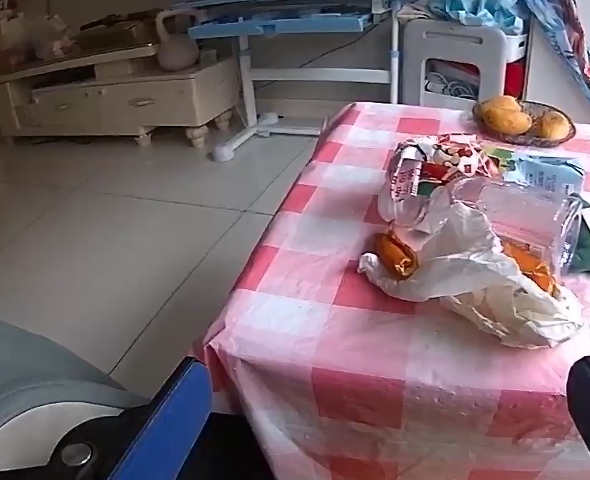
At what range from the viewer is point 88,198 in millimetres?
1516

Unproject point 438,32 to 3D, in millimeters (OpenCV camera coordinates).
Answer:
(432, -664, 1247)

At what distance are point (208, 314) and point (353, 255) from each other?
2.222 ft

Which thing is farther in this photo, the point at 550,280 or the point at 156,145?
the point at 156,145

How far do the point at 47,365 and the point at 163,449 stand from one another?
0.47 metres

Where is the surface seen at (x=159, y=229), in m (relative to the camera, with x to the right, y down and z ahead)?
(-0.406, -0.029, 1.276)

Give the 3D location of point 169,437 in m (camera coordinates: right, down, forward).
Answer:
(-0.030, 0.044, 0.091)

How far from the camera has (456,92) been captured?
133.7 centimetres

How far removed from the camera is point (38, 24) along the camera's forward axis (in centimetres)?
191.2

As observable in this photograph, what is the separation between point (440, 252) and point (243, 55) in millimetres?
1539

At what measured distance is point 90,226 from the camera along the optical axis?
1347 mm

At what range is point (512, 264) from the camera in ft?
0.76

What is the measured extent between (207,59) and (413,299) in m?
1.64

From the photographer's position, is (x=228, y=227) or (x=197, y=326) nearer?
(x=197, y=326)

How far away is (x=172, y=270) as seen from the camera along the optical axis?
111.3 cm

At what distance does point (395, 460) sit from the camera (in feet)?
0.99

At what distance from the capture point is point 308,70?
5.174 feet

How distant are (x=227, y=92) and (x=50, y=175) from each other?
34.68 inches

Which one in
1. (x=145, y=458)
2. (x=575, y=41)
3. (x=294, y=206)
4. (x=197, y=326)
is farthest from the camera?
(x=575, y=41)

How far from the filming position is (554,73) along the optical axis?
117.6cm

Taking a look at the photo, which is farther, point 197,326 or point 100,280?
point 100,280

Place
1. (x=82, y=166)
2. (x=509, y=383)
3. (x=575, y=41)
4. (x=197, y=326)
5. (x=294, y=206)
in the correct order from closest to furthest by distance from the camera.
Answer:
(x=509, y=383), (x=294, y=206), (x=197, y=326), (x=575, y=41), (x=82, y=166)

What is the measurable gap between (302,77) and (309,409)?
1498 mm
